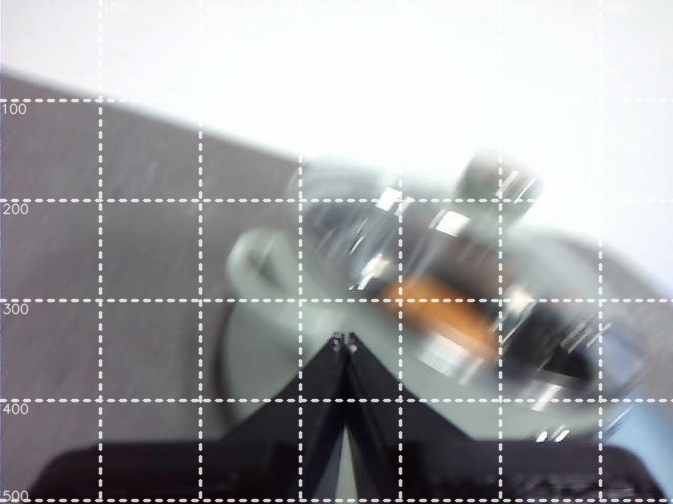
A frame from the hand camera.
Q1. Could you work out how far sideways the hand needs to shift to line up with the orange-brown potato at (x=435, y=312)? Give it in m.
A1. Right: 0.066 metres.

